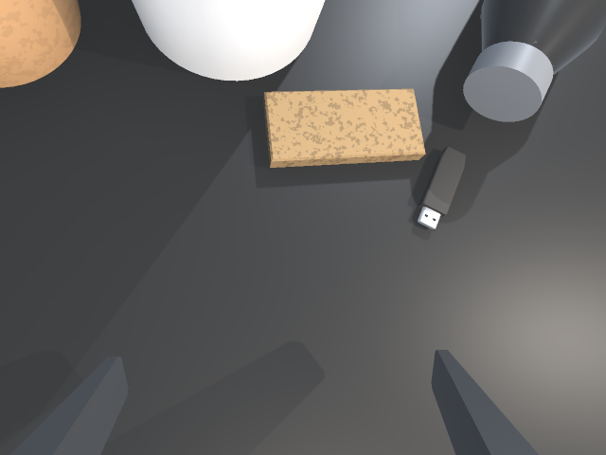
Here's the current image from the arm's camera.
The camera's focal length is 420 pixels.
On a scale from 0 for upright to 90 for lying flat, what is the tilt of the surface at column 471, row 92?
0°.
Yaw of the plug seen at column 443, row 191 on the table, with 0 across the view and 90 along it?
65°.
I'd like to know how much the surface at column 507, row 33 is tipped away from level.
54°.
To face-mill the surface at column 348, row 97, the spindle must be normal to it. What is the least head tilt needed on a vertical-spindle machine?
0°.
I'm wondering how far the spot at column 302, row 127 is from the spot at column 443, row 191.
6 cm.
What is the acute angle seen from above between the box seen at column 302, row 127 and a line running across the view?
6°.
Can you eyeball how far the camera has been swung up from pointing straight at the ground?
16°.
